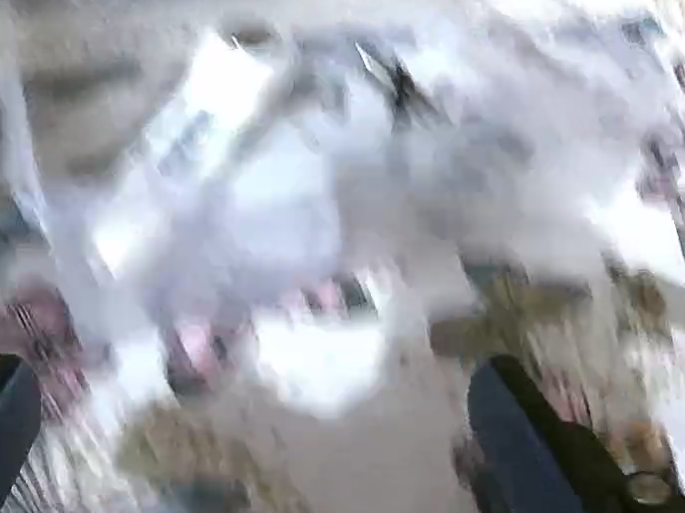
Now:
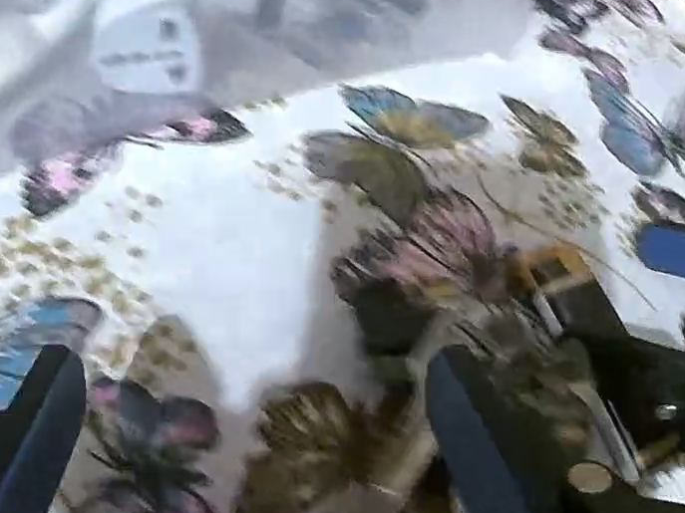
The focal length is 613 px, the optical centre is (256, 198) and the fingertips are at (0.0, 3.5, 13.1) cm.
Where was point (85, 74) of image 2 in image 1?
[215, 232]
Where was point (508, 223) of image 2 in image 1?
[603, 396]
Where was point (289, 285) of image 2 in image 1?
[415, 469]
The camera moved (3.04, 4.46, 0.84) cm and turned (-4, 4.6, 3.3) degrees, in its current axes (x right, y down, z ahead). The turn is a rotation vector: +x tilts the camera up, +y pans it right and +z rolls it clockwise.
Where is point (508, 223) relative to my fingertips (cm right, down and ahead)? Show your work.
Match in image 1: (603, 396)
Lens distortion: too large to triangulate
Depth ≈ 19.7 cm
Right of the camera ≈ 8.6 cm
Down from the camera ≈ 0.9 cm
From the fingertips = (right, down, depth) − fingertips = (8.6, 0.9, 19.7) − (0.0, 3.5, 13.1) = (8.6, -2.6, 6.6) cm
Would closing now pinch that exact spot? no
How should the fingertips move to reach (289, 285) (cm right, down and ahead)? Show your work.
Match in image 1: (415, 469)
Lens distortion: too large to triangulate
Depth ≈ 17.3 cm
Right of the camera = (x − centre x) × depth ÷ focal length = (289 − 256) × 17.3 ÷ 613 = 0.9 cm
Down from the camera = (y − centre y) × depth ÷ focal length = (285 − 198) × 17.3 ÷ 613 = 2.5 cm
From the fingertips = (right, down, depth) − fingertips = (0.9, 2.5, 17.3) − (0.0, 3.5, 13.1) = (0.9, -1.0, 4.2) cm
Would closing now pinch that exact spot? no
